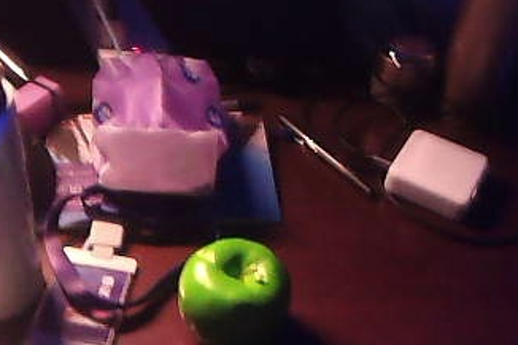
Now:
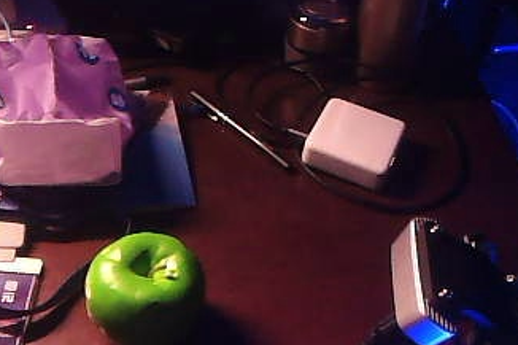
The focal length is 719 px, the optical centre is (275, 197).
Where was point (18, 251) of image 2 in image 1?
[116, 250]
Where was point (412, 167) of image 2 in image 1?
[491, 203]
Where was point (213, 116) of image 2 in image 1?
[300, 140]
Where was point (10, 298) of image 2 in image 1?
[106, 291]
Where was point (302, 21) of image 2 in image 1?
[391, 55]
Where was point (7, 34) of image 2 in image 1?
[116, 53]
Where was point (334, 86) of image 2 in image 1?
[418, 119]
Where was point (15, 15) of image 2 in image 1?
[124, 36]
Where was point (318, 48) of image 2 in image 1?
[404, 83]
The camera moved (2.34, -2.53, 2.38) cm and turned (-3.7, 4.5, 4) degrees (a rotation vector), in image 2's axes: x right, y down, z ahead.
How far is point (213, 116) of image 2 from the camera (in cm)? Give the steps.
In image 1: (300, 140)
Lens distortion: small
Corrected for the turn = (300, 140) rotated by (3.7, -4.5, -4) degrees = (238, 93)
Disparity in x = 238 − 213 = 25 px
Pixels from centre = 238 − 275 = -37 px
Depth = (focal length × move right − pixels from centre × move ahead) ÷ disparity = (719 × 2.34 − (-37) × 2.38) ÷ 25 = (1682.46 − (-88.06)) ÷ 25 = 1770.52 ÷ 25 = 70.8 cm
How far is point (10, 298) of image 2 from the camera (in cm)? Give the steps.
In image 1: (106, 291)
Lens distortion: small
Corrected for the turn = (106, 291) rotated by (3.7, -4.5, -4) degrees = (52, 259)
Disparity in x = 52 − 10 = 42 px
Pixels from centre = 52 − 275 = -223 px
Depth = (focal length × move right − pixels from centre × move ahead) ÷ disparity = (719 × 2.34 − (-223) × 2.38) ÷ 42 = (1682.46 − (-530.74)) ÷ 42 = 2213.2 ÷ 42 = 52.7 cm
